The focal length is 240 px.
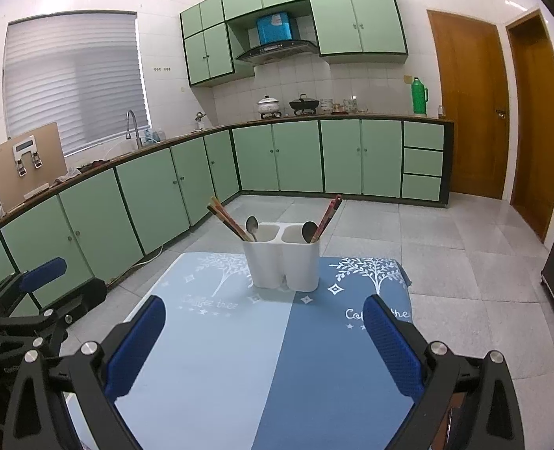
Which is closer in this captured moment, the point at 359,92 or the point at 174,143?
the point at 174,143

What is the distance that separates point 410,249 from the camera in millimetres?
1373

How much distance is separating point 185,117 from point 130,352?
2.830 m

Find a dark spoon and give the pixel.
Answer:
(309, 231)

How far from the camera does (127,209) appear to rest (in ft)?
4.570

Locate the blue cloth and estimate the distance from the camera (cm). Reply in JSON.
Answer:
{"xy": [303, 367], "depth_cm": 32.1}

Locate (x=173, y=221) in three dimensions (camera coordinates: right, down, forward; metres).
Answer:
(-0.805, -0.027, 1.752)

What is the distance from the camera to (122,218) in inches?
53.24

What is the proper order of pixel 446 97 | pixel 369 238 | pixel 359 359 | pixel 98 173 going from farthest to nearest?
1. pixel 446 97
2. pixel 369 238
3. pixel 98 173
4. pixel 359 359

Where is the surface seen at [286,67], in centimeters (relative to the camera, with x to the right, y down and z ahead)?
(12.3, -175.6, 227.6)

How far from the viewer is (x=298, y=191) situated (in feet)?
7.789

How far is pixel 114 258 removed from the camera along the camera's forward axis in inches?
52.00

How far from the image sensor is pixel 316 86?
7.431ft

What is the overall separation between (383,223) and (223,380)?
168.2 centimetres

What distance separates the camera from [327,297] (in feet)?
1.479

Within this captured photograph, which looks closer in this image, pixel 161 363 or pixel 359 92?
pixel 161 363

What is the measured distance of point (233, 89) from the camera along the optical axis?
2.633 metres

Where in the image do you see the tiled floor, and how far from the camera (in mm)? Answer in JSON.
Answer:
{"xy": [441, 249], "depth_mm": 1310}

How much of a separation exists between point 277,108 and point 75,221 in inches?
82.43

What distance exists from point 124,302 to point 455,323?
5.900 feet

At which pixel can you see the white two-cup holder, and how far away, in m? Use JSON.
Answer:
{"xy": [284, 265], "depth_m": 0.460}
